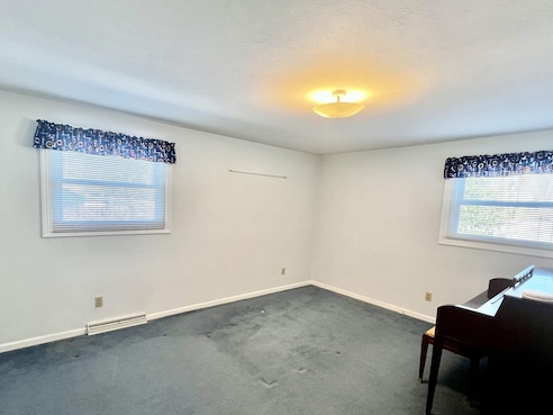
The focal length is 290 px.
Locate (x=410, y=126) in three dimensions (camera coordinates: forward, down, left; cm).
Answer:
(320, -81, -136)

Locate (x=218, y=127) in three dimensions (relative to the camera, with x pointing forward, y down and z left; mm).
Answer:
(3459, -923, 702)

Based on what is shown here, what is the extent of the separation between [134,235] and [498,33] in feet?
10.8

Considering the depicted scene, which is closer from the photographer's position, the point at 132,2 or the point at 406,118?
the point at 132,2

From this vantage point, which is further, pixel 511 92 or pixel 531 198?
pixel 531 198

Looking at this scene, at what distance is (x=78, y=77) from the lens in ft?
6.81

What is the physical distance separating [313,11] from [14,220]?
9.47 ft

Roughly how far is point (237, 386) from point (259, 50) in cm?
235

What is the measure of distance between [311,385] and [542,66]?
2577 millimetres

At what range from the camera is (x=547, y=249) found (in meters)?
3.18

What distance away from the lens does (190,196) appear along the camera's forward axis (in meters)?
3.58

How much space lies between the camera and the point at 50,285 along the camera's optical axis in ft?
8.50

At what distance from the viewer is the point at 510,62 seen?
5.95 feet

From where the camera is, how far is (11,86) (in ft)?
7.44

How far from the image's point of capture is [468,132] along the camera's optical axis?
3.38 m

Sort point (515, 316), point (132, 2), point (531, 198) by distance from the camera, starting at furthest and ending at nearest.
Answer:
point (531, 198), point (515, 316), point (132, 2)

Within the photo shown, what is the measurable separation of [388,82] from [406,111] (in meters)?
0.73

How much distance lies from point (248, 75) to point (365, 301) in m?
3.62

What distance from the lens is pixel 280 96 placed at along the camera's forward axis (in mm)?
2386

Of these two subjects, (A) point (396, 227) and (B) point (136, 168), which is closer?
(B) point (136, 168)

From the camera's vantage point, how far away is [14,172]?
2412 millimetres

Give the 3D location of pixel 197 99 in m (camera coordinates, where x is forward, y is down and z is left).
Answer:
(2.50, -0.91, 0.69)

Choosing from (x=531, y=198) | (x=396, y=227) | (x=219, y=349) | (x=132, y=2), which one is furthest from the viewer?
(x=396, y=227)
